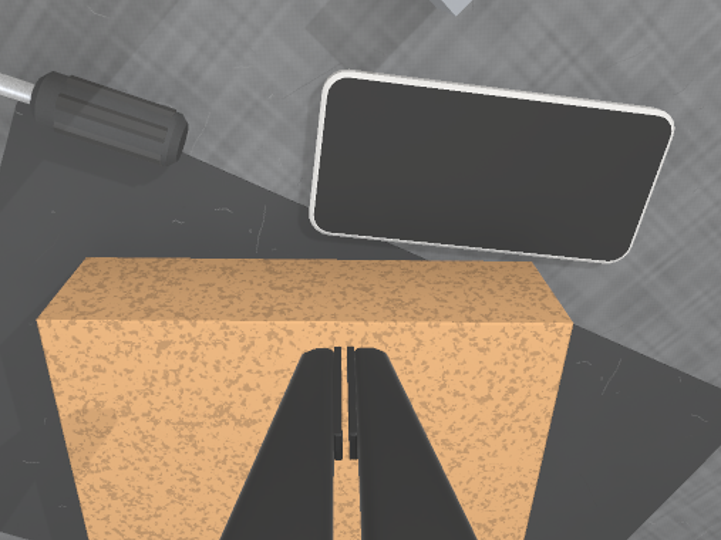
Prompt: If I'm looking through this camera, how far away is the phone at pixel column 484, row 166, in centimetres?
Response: ~24.1 cm

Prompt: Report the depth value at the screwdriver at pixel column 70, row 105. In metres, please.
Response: ~0.207 m

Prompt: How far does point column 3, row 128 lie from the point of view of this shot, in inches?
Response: ~9.1 in

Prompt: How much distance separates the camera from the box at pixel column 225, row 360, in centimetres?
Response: ~22.6 cm

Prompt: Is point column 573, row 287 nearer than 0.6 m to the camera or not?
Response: Yes

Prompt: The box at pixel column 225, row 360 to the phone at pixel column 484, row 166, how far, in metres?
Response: ~0.128 m

